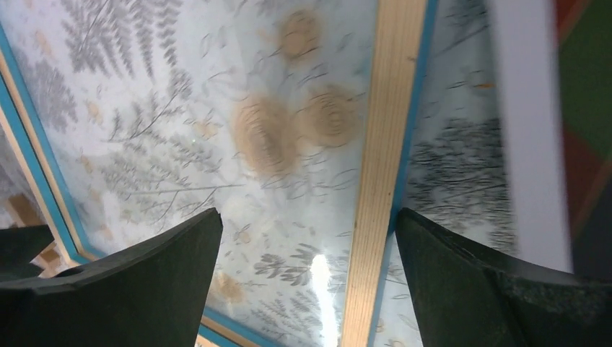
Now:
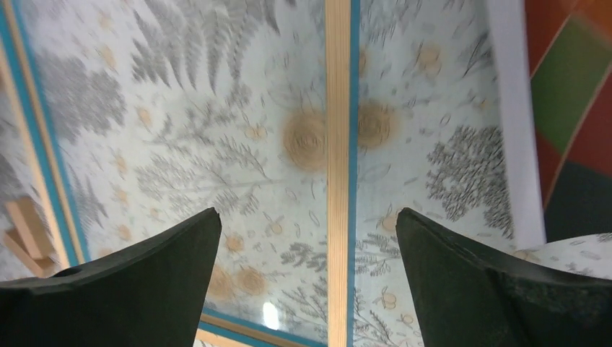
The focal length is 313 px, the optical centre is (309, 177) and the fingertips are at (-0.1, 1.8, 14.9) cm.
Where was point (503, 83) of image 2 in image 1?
[507, 50]
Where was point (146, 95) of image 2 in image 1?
[91, 87]
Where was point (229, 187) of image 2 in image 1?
[190, 191]
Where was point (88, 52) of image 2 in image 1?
[26, 40]
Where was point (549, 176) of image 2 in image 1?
[587, 193]
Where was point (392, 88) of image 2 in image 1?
[354, 67]
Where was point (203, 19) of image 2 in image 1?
out of view
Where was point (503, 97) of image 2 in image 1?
[507, 70]
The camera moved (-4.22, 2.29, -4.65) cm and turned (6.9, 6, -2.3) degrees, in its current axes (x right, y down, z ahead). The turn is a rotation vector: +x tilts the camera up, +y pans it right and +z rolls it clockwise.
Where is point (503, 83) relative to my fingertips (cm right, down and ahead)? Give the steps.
In image 1: (507, 50)
Lens distortion: small
With the camera's turn undone = (507, 50) rotated by (-6.9, -6, 2.3) degrees = (461, 104)
Disparity in x = 461 - 503 = -42 px
Pixels from centre = 461 - 309 = 152 px
Depth = (focal length * move right - pixels from centre * move ahead) / disparity = (313 * (-4.22) - 152 * (-4.65)) / (-42) = (-1320.86 - (-706.8)) / (-42) = -614.06 / (-42) = 14.6 cm
Right of the camera ≈ 9.2 cm
Down from the camera ≈ -4.4 cm
Offset = (right, down, depth) - fingertips = (9.2, -4.4, 14.6) - (-0.1, 1.8, 14.9) = (9.3, -6.2, -0.3) cm
Would closing now pinch that exact spot? no
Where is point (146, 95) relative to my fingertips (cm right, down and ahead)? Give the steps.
In image 1: (91, 87)
Lens distortion: small
With the camera's turn undone = (91, 87) rotated by (-6.9, -6, 2.3) degrees = (49, 111)
Disparity in x = 49 - 146 = -97 px
Pixels from centre = 49 - 309 = -260 px
Depth = (focal length * move right - pixels from centre * move ahead) / disparity = (313 * (-4.22) - (-260) * (-4.65)) / (-97) = (-1320.86 - 1209) / (-97) = -2529.86 / (-97) = 26.1 cm
Right of the camera = (x - centre x) * depth / focal length = (146 - 309) * 26.1 / 313 = -13.6 cm
Down from the camera = (y - centre y) * depth / focal length = (95 - 177) * 26.1 / 313 = -6.8 cm
Offset = (right, down, depth) - fingertips = (-13.6, -6.8, 26.1) - (-0.1, 1.8, 14.9) = (-13.5, -8.6, 11.2) cm
Would closing now pinch that exact spot? no
